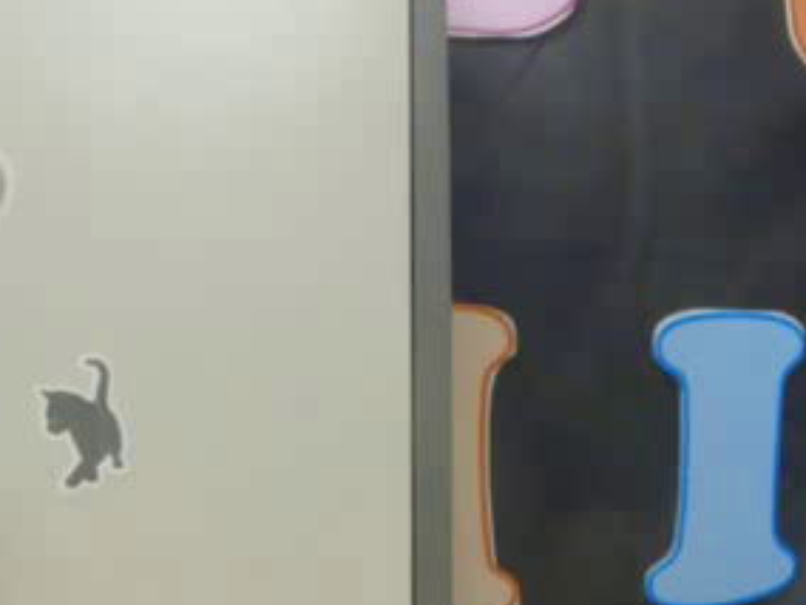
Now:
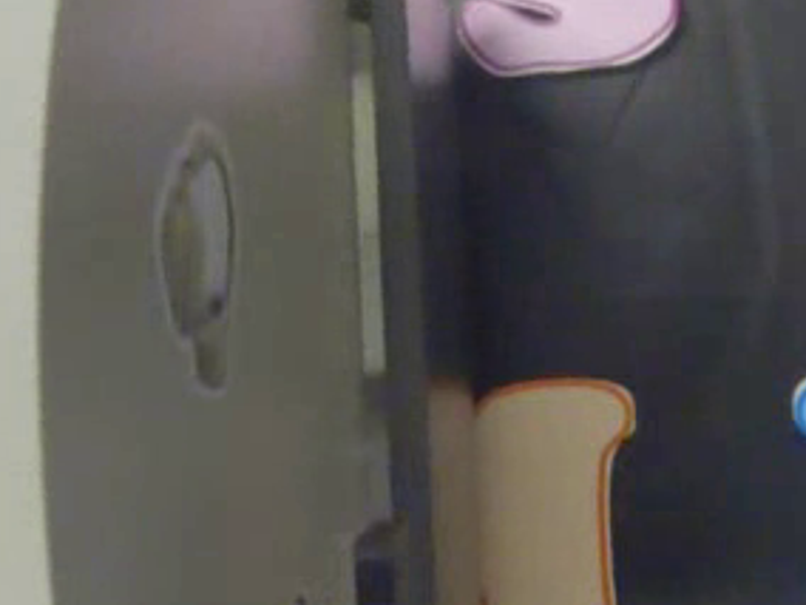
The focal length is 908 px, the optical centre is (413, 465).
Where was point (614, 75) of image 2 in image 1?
[515, 45]
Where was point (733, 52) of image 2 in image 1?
[621, 36]
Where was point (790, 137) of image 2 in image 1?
[663, 114]
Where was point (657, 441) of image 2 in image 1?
[532, 366]
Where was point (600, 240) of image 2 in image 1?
[490, 186]
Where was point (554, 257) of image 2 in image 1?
hidden
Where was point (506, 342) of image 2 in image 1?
hidden
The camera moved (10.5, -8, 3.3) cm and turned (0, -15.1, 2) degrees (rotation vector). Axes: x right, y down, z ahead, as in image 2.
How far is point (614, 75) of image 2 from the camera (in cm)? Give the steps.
Match in image 1: (515, 45)
Lens distortion: too large to triangulate
Estimated depth ≈ 65.7 cm
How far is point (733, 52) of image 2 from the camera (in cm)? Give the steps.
Match in image 1: (621, 36)
Lens distortion: too large to triangulate
Estimated depth ≈ 64.1 cm
